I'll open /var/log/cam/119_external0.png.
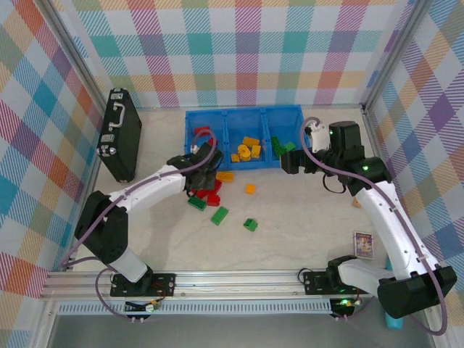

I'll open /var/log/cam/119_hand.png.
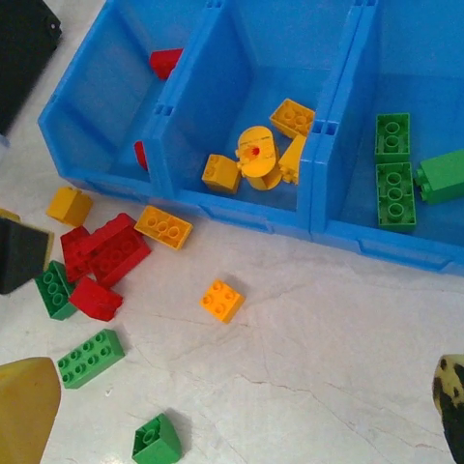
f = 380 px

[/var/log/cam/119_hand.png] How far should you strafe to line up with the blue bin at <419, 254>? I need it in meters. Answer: right by 0.142
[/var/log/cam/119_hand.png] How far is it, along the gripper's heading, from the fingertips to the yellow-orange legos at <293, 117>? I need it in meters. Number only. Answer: 0.363
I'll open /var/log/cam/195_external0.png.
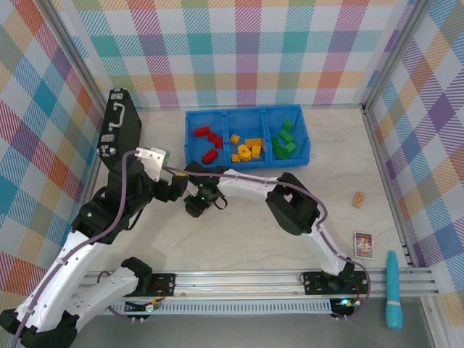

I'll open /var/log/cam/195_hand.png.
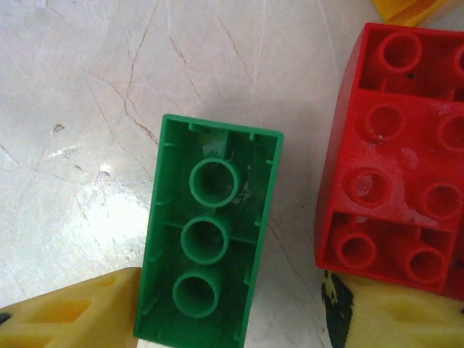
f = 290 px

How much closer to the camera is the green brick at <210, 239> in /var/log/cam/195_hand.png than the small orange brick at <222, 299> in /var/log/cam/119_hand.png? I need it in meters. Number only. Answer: 0.278
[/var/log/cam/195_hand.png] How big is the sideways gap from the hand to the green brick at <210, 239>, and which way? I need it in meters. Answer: left by 0.007
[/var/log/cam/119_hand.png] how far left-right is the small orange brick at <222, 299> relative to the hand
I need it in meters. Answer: left by 0.018
